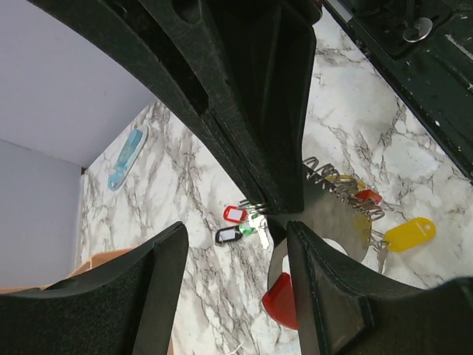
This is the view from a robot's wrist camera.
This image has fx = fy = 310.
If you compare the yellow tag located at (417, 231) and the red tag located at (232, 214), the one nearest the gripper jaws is the yellow tag.
